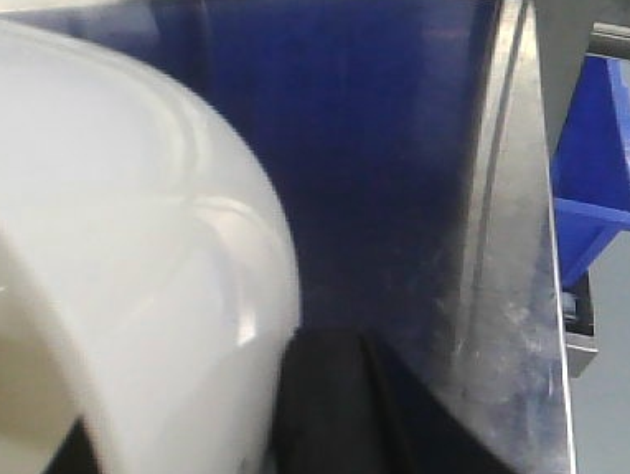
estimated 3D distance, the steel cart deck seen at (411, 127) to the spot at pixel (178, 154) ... 40.6 centimetres
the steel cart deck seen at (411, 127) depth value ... 50.1 centimetres
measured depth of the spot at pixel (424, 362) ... 39.5 centimetres
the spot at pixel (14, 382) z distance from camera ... 16.5 centimetres
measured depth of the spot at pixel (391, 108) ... 51.4 centimetres
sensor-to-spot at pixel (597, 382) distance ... 126.9 centimetres
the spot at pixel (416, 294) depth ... 41.9 centimetres
